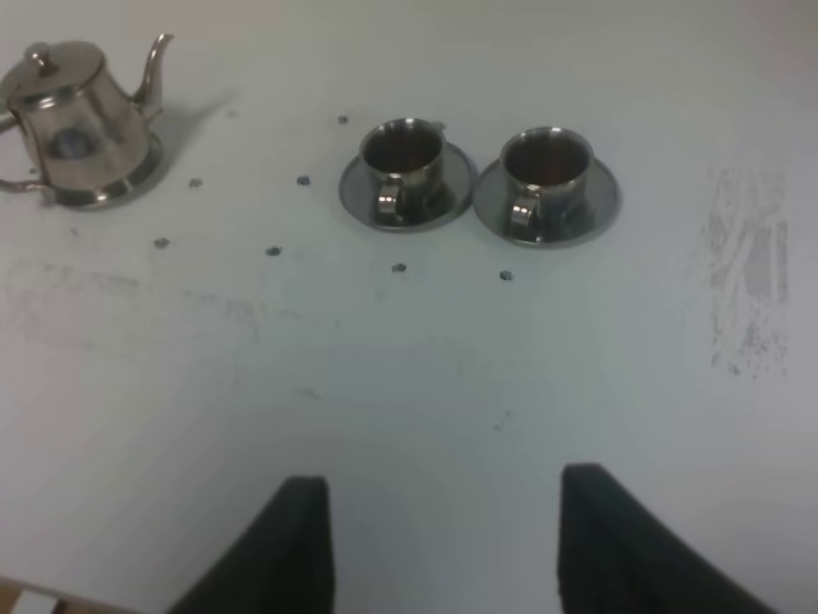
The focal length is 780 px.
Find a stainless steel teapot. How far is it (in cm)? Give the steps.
Location: (92, 146)
Edges: (86, 42), (86, 204)
Size in pixels = 204 - 42 = 162 px
True size ≈ 11.0 cm
Distance from the camera = focal length * true size / size in pixels = 780 * 11.0 / 162 = 53.0 cm
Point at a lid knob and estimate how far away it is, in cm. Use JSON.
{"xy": [38, 51], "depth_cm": 51.5}
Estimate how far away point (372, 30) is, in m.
0.690
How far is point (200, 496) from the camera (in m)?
0.408
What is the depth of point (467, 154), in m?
0.567
